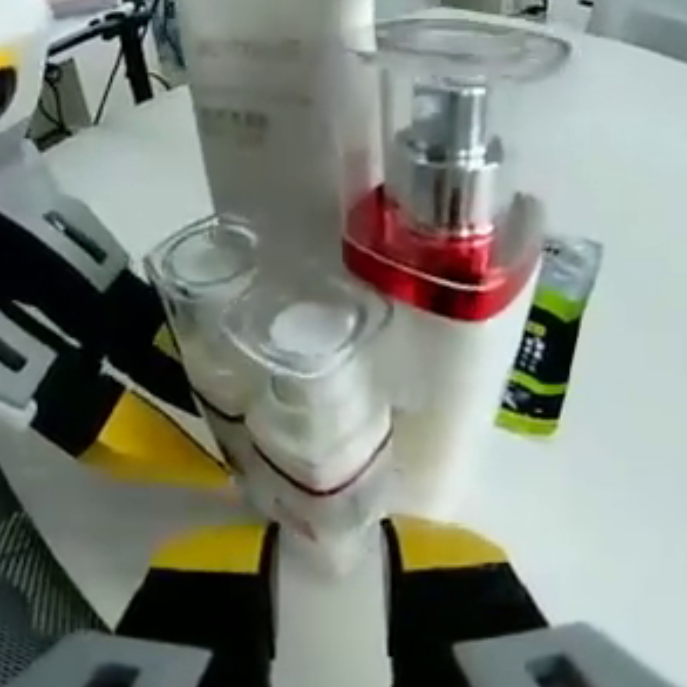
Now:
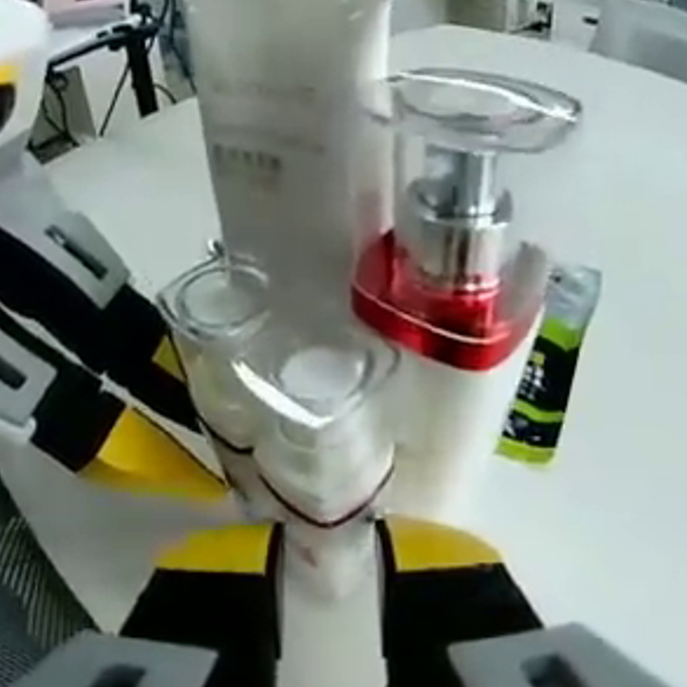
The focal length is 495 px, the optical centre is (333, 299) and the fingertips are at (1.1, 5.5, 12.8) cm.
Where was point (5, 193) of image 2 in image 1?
[5, 179]
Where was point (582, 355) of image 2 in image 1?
[583, 327]
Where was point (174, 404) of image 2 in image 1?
[172, 386]
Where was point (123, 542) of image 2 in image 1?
[123, 536]
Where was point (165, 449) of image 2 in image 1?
[165, 432]
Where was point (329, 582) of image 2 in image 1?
[329, 559]
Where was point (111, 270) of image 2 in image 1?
[110, 255]
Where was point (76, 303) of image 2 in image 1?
[76, 287]
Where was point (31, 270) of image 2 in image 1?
[31, 255]
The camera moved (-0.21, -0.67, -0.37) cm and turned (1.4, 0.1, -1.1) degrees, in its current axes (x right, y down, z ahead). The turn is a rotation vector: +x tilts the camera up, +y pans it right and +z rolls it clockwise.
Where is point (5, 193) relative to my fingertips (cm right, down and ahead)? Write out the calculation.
In image 1: (5, 179)
Lens distortion: too large to triangulate
Depth ≈ 13.3 cm
Right of the camera ≈ -10.7 cm
Down from the camera ≈ -3.5 cm
From the fingertips = (right, down, depth) - fingertips = (-10.7, -3.5, 13.3) - (1.1, 5.5, 12.8) = (-11.8, -9.0, 0.5) cm
Between the fingers? no
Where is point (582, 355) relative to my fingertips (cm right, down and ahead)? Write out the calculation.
In image 1: (583, 327)
Lens distortion: too large to triangulate
Depth ≈ 24.4 cm
Right of the camera ≈ 13.6 cm
Down from the camera ≈ 3.0 cm
From the fingertips = (right, down, depth) - fingertips = (13.6, 3.0, 24.4) - (1.1, 5.5, 12.8) = (12.5, -2.5, 11.6) cm
Between the fingers? no
